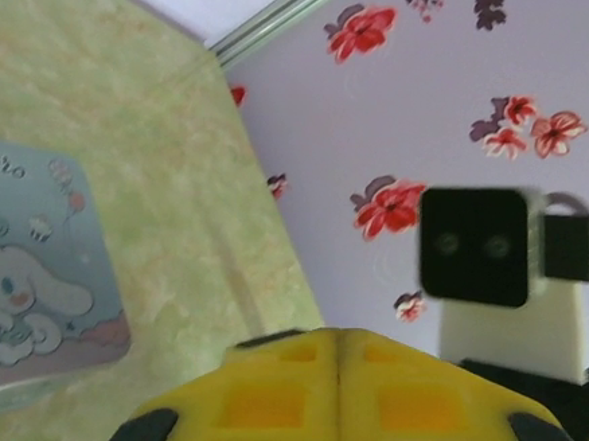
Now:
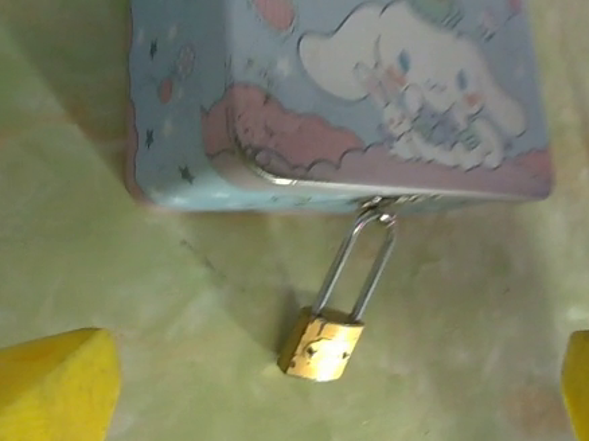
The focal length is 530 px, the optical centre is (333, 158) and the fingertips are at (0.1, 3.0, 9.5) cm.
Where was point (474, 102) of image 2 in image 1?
[22, 301]
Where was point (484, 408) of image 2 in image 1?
out of view
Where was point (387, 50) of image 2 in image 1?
out of view
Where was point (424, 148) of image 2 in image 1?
out of view
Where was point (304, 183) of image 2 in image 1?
out of view
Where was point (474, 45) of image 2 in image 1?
[23, 250]
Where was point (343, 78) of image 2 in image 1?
out of view
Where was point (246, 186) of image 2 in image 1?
out of view
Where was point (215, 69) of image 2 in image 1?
out of view
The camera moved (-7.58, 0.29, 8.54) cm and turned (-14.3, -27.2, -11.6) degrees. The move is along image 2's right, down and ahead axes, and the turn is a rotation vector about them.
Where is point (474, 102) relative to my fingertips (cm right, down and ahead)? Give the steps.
In image 1: (22, 301)
Lens distortion: small
With the camera's turn undone = (22, 301) rotated by (14.3, 27.2, 11.6) degrees = (300, 123)
Parallax in x = 300 − 474 = -174 px
Pixels from centre = 300 − 333 = -33 px
Depth = (focal length × move right − pixels from centre × move ahead) ÷ parallax = (530 × (-7.58) − (-33) × 8.54) ÷ (-174) = (-4017.4 − (-281.82)) ÷ (-174) = -3735.58 ÷ (-174) = 21.5 cm
Right of the camera = (x − centre x) × depth ÷ focal length = (474 − 333) × 21.5 ÷ 530 = 5.7 cm
Down from the camera = (y − centre y) × depth ÷ focal length = (102 − 158) × 21.5 ÷ 530 = -2.3 cm
From the fingertips = (right, down, depth) − fingertips = (5.7, -2.3, 21.5) − (0.1, 3.0, 9.5) = (5.6, -5.3, 12.0) cm
Would closing now pinch that exact spot? no
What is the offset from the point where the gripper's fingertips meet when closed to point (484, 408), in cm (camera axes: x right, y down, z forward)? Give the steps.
In image 1: out of view, so can't triangulate
Depth by eye ≈ 29.3 cm
Right of the camera = (x − centre x) × depth ÷ focal length = (484 − 333) × 29.3 ÷ 530 = 8.3 cm
Down from the camera = (y − centre y) × depth ÷ focal length = (408 − 158) × 29.3 ÷ 530 = 13.8 cm
From the fingertips = (right, down, depth) − fingertips = (8.3, 13.8, 29.3) − (0.1, 3.0, 9.5) = (8.2, 10.8, 19.8) cm
Would closing now pinch that exact spot? no
